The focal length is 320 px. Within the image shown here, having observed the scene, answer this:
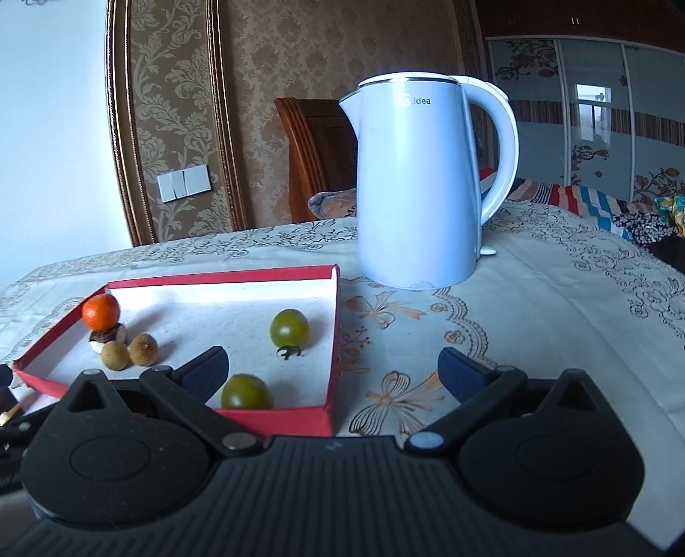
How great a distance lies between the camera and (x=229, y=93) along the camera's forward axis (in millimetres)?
998

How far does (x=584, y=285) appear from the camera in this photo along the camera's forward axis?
293 mm

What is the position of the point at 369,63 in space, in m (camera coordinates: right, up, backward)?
(0.200, 1.120, -1.453)

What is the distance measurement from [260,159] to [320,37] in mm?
700

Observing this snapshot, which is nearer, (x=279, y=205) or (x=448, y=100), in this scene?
(x=448, y=100)

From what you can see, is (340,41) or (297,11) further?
(340,41)

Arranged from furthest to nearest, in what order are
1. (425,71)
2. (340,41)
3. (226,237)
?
(425,71), (340,41), (226,237)

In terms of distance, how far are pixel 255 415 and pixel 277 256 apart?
329mm

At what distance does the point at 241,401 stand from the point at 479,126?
121.80 inches

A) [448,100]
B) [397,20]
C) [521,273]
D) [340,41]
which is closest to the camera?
[448,100]

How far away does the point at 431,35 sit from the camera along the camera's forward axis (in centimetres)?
178.9

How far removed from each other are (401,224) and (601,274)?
286 millimetres

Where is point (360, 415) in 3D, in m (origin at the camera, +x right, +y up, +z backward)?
(0.018, -0.095, -0.194)

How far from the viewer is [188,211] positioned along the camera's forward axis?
976mm

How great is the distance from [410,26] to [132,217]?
2008 millimetres

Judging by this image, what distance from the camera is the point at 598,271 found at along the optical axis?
1.036 feet

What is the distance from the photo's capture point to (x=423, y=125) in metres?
0.289

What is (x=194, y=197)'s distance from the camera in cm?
97.9

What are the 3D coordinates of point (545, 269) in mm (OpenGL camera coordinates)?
(272, 2, -343)

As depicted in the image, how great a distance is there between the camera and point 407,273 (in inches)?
13.54

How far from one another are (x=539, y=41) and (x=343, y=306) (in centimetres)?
374.8

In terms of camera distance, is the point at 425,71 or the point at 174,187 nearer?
the point at 174,187

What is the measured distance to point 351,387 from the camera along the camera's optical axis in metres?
0.220
